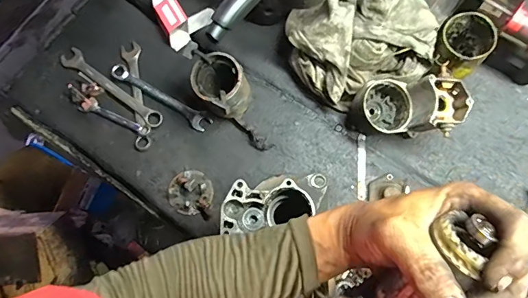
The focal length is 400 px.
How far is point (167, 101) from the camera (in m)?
0.686
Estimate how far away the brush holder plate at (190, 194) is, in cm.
63.2
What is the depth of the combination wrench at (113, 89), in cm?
69.7
